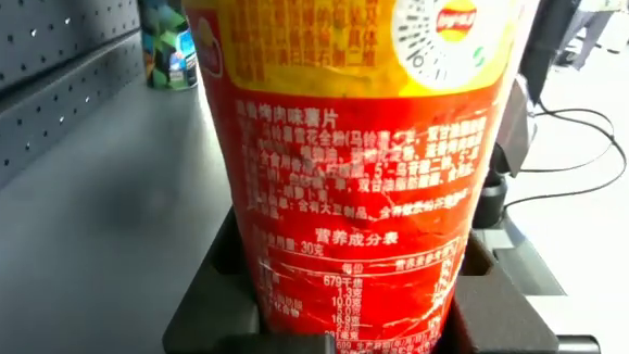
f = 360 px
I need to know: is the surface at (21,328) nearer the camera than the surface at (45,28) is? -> yes
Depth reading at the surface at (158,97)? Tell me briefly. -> That's 0.461 m.
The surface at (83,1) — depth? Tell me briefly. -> The camera is 0.389 m from the surface at (83,1).
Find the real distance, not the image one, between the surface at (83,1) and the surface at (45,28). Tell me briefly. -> It comes to 0.069 m.
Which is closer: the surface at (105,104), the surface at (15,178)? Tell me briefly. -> The surface at (15,178), by the look of it.
